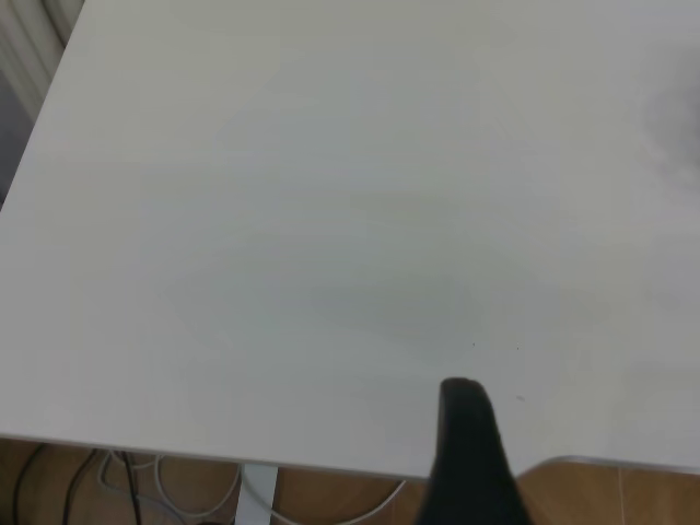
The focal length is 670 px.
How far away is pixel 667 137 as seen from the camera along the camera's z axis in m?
0.572

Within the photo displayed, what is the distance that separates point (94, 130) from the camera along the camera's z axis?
0.584 m

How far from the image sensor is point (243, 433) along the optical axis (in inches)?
18.43

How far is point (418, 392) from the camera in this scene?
4.66 inches

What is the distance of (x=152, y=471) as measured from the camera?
1196 mm

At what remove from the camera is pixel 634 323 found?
1.641 feet

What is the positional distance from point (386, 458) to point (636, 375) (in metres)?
0.188

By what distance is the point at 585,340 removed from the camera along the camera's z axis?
1.623ft

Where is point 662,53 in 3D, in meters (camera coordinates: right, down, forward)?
(0.276, -0.197, 0.613)

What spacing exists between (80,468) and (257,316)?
876 millimetres

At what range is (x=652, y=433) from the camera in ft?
1.525

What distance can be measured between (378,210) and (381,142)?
68 millimetres

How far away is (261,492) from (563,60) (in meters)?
0.837

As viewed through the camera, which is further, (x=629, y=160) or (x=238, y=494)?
(x=238, y=494)

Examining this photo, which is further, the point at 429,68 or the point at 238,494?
the point at 238,494

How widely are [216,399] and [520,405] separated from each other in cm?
21.6

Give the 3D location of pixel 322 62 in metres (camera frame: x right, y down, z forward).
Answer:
(-0.032, -0.190, 0.614)

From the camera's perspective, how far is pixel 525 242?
531 mm

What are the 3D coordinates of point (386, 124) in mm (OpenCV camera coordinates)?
(25, -128, 583)

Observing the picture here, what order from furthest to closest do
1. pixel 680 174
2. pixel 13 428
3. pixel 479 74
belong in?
pixel 479 74, pixel 680 174, pixel 13 428

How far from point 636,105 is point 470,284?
0.230m

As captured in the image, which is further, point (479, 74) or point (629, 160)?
point (479, 74)

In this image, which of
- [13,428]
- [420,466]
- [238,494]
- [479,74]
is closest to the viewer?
[420,466]
